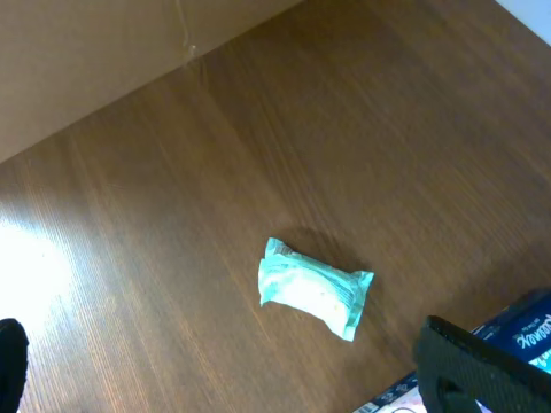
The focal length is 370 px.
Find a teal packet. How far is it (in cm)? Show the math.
Location: (304, 285)
Edges: (258, 271), (363, 308)
Span in pixels = sqrt((363 - 258)^2 + (308 - 271)^2) = 111 px
Real span: about 11.5 cm
Distance from the camera = focal length * real span / span in pixels = 370 * 11.5 / 111 = 38.3 cm
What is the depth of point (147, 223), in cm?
47.4
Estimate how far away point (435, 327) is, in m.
0.08
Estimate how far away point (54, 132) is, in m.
0.53
